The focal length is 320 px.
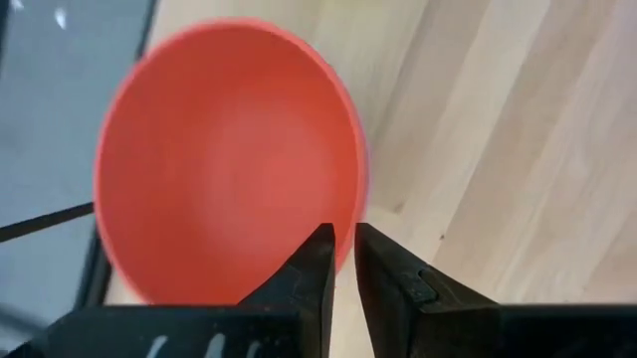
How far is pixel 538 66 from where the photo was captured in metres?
0.275

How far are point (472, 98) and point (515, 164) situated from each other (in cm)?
7.1

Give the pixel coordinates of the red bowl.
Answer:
[229,158]

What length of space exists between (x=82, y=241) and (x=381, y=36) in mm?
341

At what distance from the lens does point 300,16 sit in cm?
24.2

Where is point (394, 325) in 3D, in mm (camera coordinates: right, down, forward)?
(16, 32, 71)

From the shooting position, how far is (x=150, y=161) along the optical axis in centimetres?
19.1

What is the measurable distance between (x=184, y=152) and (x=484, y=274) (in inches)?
11.16

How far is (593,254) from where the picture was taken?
29.4cm

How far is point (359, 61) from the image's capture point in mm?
243

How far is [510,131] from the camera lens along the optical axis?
0.285 meters

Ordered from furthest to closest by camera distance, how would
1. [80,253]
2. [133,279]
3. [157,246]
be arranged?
[80,253], [157,246], [133,279]

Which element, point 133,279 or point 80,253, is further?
point 80,253

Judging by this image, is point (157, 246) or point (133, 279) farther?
point (157, 246)

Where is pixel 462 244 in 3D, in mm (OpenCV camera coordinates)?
(133, 58, 303)

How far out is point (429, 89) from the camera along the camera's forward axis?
11.22 inches

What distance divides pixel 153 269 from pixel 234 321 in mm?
168

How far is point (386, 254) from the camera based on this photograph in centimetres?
7.8
